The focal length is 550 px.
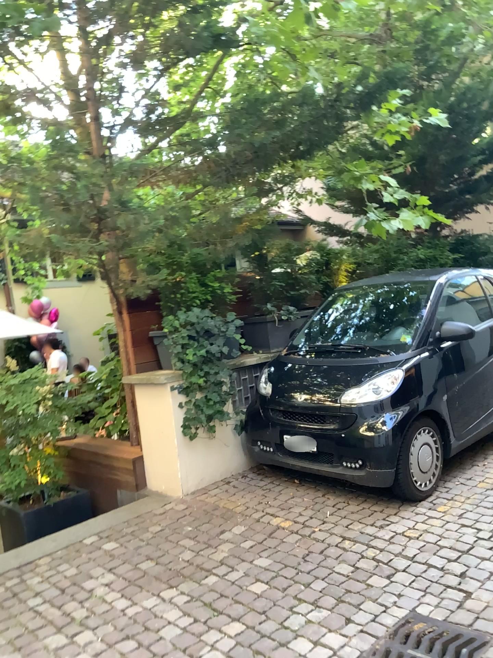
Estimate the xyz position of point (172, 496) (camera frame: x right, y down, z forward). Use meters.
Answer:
(-0.56, 1.33, 4.20)

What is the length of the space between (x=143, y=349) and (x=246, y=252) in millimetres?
1225

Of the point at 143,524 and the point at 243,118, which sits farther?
the point at 243,118

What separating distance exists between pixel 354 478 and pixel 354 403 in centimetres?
50

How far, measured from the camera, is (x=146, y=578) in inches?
117

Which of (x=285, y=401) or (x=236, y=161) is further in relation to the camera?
(x=236, y=161)

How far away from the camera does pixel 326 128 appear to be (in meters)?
4.44

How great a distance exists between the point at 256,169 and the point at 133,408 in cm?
220

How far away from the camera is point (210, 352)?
438 cm

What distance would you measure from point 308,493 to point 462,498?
40.4 inches

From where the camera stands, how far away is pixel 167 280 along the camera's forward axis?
4.43m

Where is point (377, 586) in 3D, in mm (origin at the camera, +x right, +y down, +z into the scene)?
(646, 1291, 2686)

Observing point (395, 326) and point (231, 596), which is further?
point (395, 326)

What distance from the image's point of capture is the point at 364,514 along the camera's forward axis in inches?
137

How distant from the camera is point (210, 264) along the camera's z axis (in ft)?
15.4

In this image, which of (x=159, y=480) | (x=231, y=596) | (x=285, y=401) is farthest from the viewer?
(x=159, y=480)

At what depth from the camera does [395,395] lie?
3.65 meters

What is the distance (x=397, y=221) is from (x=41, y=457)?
355 centimetres

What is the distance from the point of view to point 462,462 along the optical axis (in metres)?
4.16

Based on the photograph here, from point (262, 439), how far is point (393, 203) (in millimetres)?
2254

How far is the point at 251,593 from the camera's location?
8.95 feet

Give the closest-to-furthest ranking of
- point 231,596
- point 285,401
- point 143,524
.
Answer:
point 231,596
point 143,524
point 285,401

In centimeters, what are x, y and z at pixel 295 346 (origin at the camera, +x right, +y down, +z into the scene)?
(42, 21, 463)
